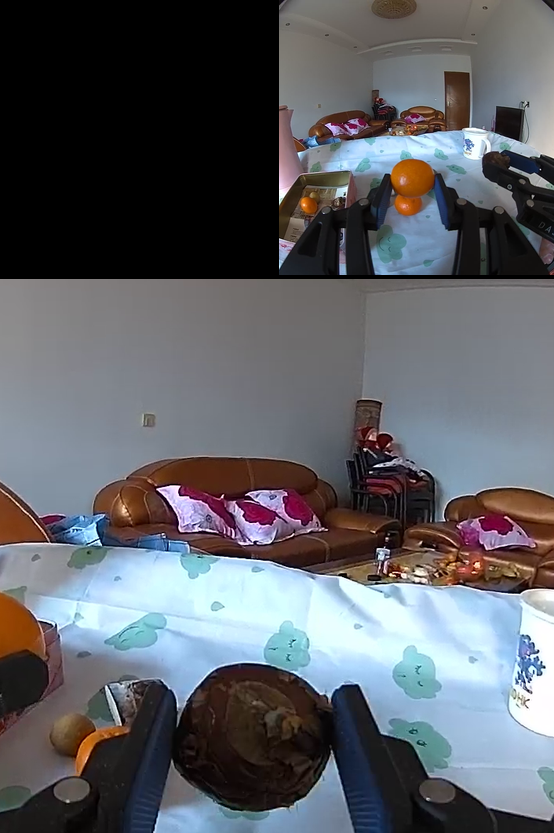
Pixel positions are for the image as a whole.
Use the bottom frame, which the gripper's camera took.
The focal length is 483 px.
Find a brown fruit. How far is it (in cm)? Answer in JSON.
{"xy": [254, 737], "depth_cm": 10.7}
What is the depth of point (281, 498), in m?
3.265
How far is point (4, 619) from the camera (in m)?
0.149
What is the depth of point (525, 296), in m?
3.317
